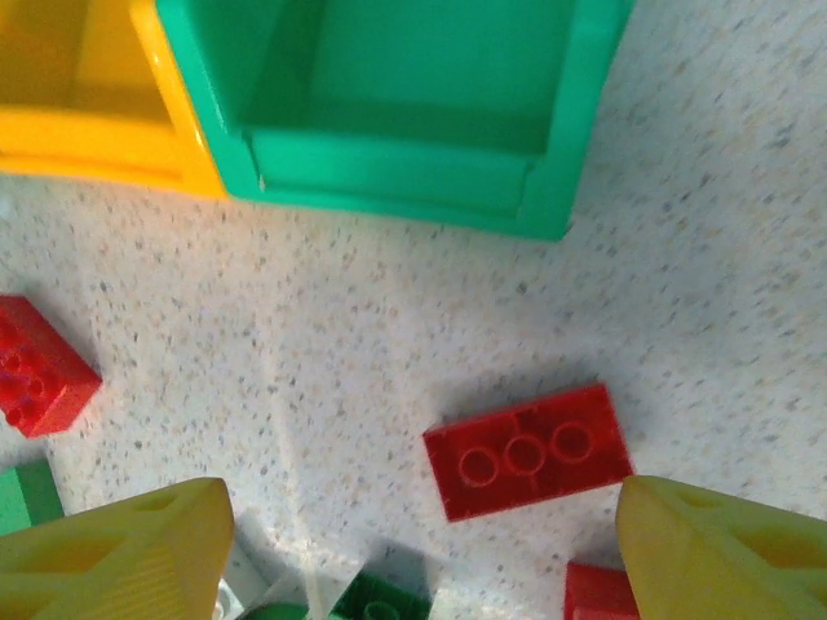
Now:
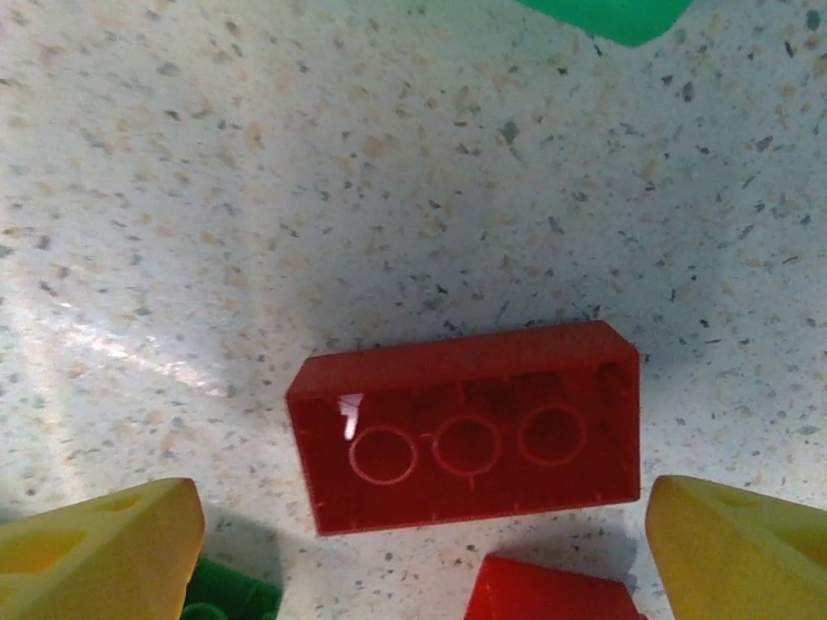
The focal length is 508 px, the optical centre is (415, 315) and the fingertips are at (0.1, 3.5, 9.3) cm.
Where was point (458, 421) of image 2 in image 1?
[517, 440]
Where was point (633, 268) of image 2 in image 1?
[611, 348]
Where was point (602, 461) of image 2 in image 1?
[607, 456]
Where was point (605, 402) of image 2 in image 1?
[599, 419]
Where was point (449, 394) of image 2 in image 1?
[509, 426]
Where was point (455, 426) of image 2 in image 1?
[516, 444]
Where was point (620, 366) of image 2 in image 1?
[600, 395]
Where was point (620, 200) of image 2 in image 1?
[592, 312]
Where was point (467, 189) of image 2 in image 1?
[506, 320]
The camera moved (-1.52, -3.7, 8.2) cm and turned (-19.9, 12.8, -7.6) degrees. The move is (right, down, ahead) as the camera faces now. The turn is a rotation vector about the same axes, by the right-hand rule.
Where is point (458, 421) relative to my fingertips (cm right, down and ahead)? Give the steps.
Same point in image 1: (517, 440)
Lens distortion: small
Without the rotation = (517, 440) rotated by (19.9, -12.8, 7.6) degrees = (395, 265)
Shift in y = 265 - 421 = -156 px
Pixels from centre = 265 - 315 = -50 px
Depth = (focal length × move down - pixels from centre × move ahead) / shift = (508 × (-3.7) - (-50) × 8.2) / (-156) = (-1879.6 - (-410)) / (-156) = -1469.6 / (-156) = 9.4 cm
Right of the camera = (x - centre x) × depth / focal length = (458 - 415) × 9.4 / 508 = 0.8 cm
Down from the camera = (y - centre y) × depth / focal length = (421 - 315) × 9.4 / 508 = 2.0 cm
Offset = (right, down, depth) - fingertips = (0.8, 2.0, 9.4) - (0.1, 3.5, 9.3) = (0.7, -1.5, 0.1) cm
Would the fingertips close on that exact spot? maybe
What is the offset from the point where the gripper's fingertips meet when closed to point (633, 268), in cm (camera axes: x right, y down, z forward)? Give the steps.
Same point in image 1: (611, 348)
Lens distortion: small
Without the rotation = (611, 348) rotated by (19.9, -12.8, 7.6) degrees = (498, 189)
Shift in x = 498 - 633 = -135 px
Pixels from centre = 498 - 415 = 83 px
Depth = (focal length × move right - pixels from centre × move ahead) / shift = (508 × (-1.52) - 83 × 8.2) / (-135) = (-772.16 - 680.6) / (-135) = -1452.76 / (-135) = 10.8 cm
Right of the camera = (x - centre x) × depth / focal length = (633 - 415) × 10.8 / 508 = 4.6 cm
Down from the camera = (y - centre y) × depth / focal length = (268 - 315) × 10.8 / 508 = -1.0 cm
Offset = (right, down, depth) - fingertips = (4.6, -1.0, 10.8) - (0.1, 3.5, 9.3) = (4.5, -4.5, 1.5) cm
Would the fingertips close on that exact spot? no
